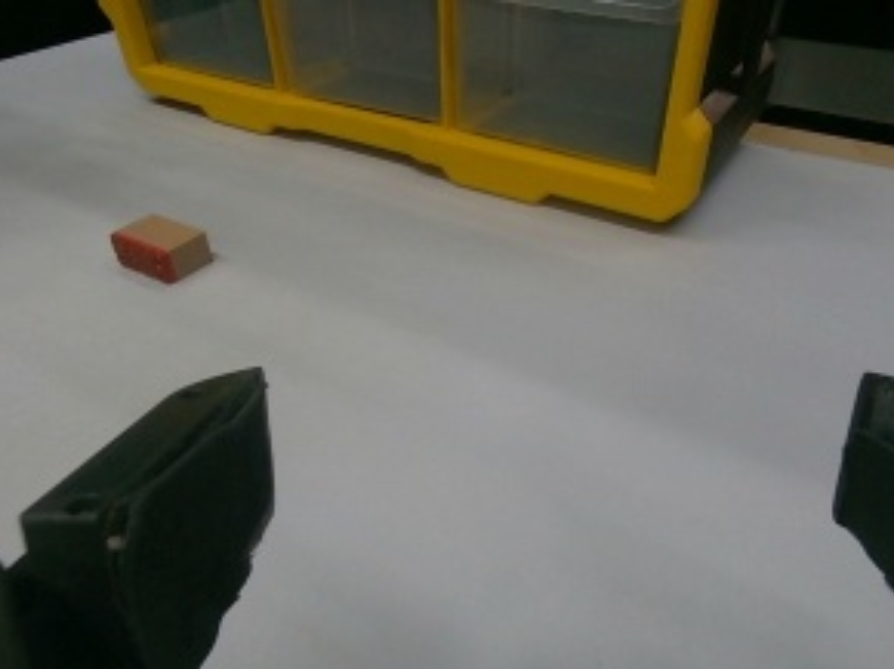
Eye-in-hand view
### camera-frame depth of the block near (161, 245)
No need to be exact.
Roughly 29 cm.

